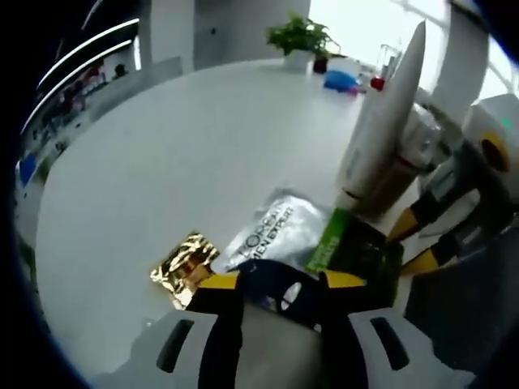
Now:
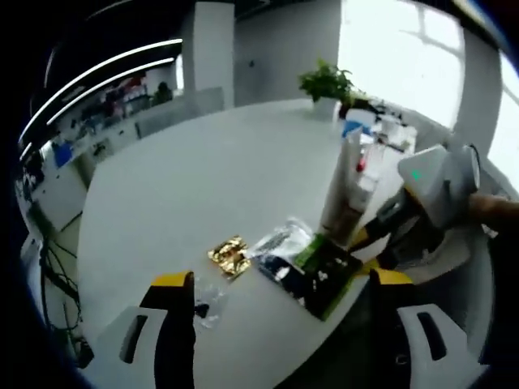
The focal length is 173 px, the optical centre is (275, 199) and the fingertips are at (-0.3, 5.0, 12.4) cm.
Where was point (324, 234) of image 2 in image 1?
[349, 208]
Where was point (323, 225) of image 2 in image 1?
[346, 191]
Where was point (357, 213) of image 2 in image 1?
[413, 169]
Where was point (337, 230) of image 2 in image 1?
[374, 198]
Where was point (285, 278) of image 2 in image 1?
[295, 301]
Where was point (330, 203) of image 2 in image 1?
[368, 156]
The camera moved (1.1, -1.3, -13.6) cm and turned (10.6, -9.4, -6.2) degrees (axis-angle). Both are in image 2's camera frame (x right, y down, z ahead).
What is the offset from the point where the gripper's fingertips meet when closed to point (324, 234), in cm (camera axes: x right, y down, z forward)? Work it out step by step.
In image 1: (349, 208)
Lens distortion: small
Without the rotation = (349, 208) rotated by (-10.6, 9.4, 6.2) degrees = (385, 254)
Shift in x = 385 − 324 = 61 px
Pixels from centre = 385 − 275 = 110 px
Depth = (focal length × move right − pixels from centre × move ahead) / shift = (173 × 1.1 − 110 × (-13.6)) / 61 = (190.3 − (-1496)) / 61 = 1686.3 / 61 = 27.6 cm
Right of the camera ≈ 8.3 cm
Down from the camera ≈ 5.9 cm
Offset = (right, down, depth) − fingertips = (8.3, 5.9, 27.6) − (-0.3, 5.0, 12.4) = (8.6, 0.9, 15.2) cm
Between the fingers? no
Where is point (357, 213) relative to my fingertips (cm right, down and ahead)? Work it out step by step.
In image 1: (413, 169)
Lens distortion: too large to triangulate
Depth by eye ≈ 22.1 cm
Right of the camera ≈ 11.4 cm
Down from the camera ≈ 1.9 cm
Offset = (right, down, depth) − fingertips = (11.4, 1.9, 22.1) − (-0.3, 5.0, 12.4) = (11.7, -3.1, 9.7) cm
Between the fingers? no
